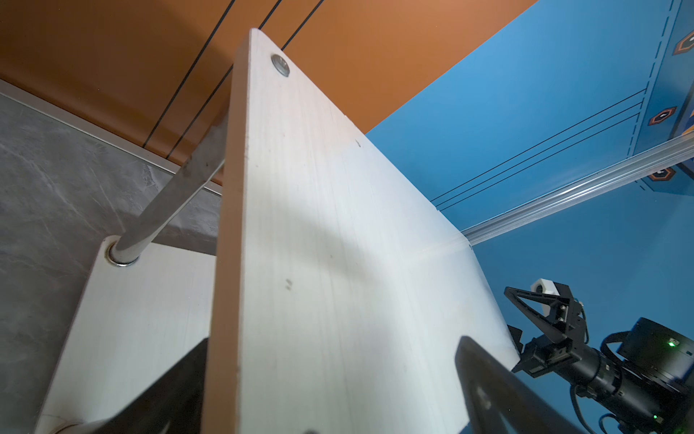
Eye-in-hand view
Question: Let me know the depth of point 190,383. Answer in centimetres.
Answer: 7.3

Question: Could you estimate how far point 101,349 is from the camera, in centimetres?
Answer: 26.5

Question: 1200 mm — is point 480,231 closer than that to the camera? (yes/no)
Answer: Yes

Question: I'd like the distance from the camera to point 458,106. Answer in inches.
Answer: 18.2

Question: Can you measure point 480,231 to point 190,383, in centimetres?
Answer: 91.3

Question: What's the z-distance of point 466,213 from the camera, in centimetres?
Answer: 76.3

